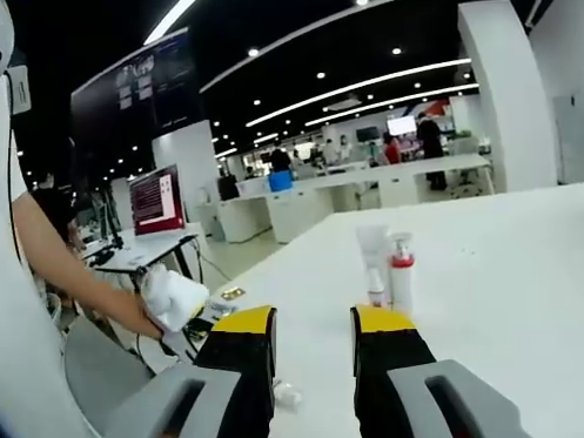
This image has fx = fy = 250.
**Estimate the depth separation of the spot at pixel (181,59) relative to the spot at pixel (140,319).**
Around 345 mm.

